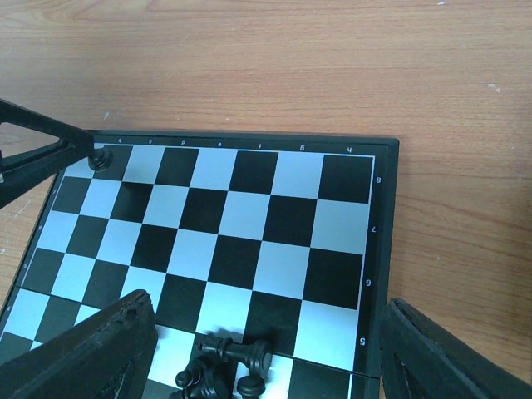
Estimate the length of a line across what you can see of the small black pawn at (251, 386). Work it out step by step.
Real size ≈ 1.5 cm
Opposite edges: (237, 386), (264, 386)
Size in the image = 264 − 237 = 27 px
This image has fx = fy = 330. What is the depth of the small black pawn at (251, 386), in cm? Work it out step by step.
Depth = focal length × real size ÷ size in the image = 330 × 1.5 ÷ 27 = 18.3 cm
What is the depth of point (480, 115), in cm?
21.4
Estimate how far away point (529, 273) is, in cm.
17.9
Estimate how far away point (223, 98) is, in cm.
28.1
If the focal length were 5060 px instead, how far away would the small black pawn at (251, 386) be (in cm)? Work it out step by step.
Depth = focal length × real size ÷ size in the image = 5060 × 1.5 ÷ 27 = 281.1 cm
